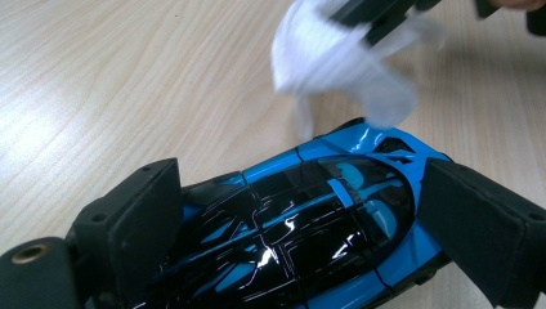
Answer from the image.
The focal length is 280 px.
What depth would a depth sensor at the camera report for the spot at (493, 229)? Reply in plain English. -> The spot at (493, 229) sits about 6 cm away.
Straight-line distance, the spot at (97, 98) to the spot at (493, 229)? Reply in plain English. -> Close to 20 cm.
Which object has the greater depth, the spot at (97, 98) or the spot at (340, 238)? Reply in plain English. -> The spot at (97, 98) is further.
Measure how far the spot at (160, 14) and the spot at (198, 34) are from each other. Reply in plain English. -> Roughly 5 cm in a straight line.
From the camera's viewpoint, is the spot at (160, 14) closer in than the spot at (406, 219)? Yes or no? -> no
what is distance of the spot at (348, 103) to the camera
Reply in plain English. -> About 17 cm.
